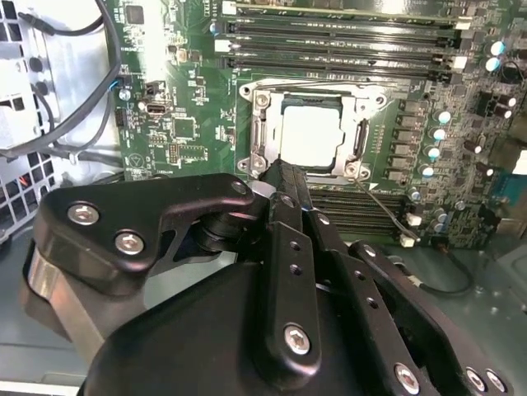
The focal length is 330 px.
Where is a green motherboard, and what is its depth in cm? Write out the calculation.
Location: (394, 95)
Endpoints: (117, 124), (510, 124)
Size in the image = 510 - 117 = 393 px
Actual size ≈ 29.0 cm
Distance = focal length * actual size / size in the image = 330 * 29.0 / 393 = 24.4 cm
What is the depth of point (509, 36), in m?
0.211
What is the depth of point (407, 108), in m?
0.227
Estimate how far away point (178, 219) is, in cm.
9.0
